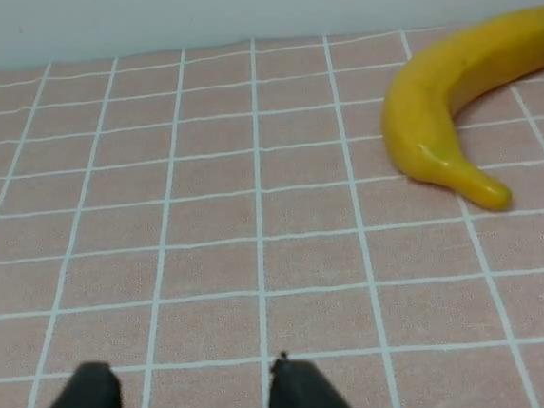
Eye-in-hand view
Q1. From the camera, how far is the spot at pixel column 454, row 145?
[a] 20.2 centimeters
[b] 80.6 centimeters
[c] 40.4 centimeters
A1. c

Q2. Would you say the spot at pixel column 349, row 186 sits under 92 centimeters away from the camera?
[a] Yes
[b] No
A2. a

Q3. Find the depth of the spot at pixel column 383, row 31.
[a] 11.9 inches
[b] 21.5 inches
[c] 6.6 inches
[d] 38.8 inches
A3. b

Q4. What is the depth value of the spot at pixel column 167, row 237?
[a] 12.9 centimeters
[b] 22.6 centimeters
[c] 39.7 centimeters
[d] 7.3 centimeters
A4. c

